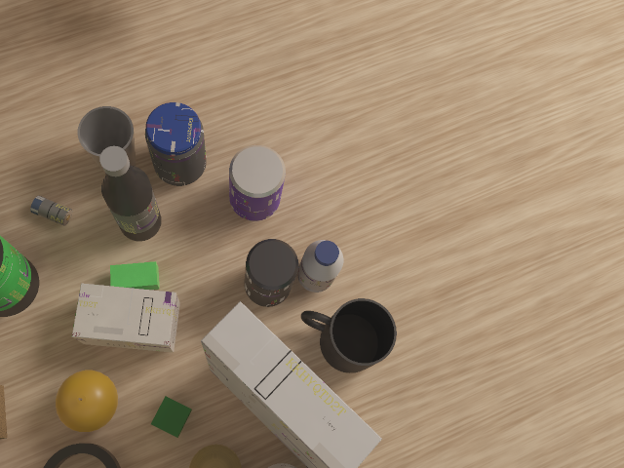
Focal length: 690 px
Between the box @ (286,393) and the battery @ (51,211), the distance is 0.488 m.
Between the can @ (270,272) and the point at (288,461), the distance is 0.258 m.
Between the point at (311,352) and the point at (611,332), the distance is 0.434 m.
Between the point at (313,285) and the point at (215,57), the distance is 0.395 m.
